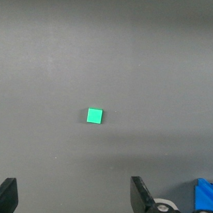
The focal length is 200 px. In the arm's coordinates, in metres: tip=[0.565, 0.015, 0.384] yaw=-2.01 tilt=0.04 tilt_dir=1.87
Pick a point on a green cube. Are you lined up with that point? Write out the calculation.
Green cube: at (94, 116)
Where the gripper would land: (87, 122)
Error right in the image ≈ 0.020 m
Error up in the image ≈ 0.019 m
Image right, in the arm's axes = (cos(yaw), sin(yaw)) = (cos(-2.01), sin(-2.01)) = (-0.425, -0.905)
Image up, in the arm's axes = (-sin(yaw), cos(yaw)) = (0.905, -0.425)
Move = error right * image right + error up * image up = 0.020 * (-0.425, -0.905) + 0.019 * (0.905, -0.425) = (0.009, -0.026) m
Goal = tip + move = (0.565, 0.015) + (0.009, -0.026) = (0.574, -0.011) m
Distance to move = sqrt(0.009^2 + (-0.026)^2) = 0.028 m
Lined up (within 0.02 m)? 0.028 >= 0.02, so no
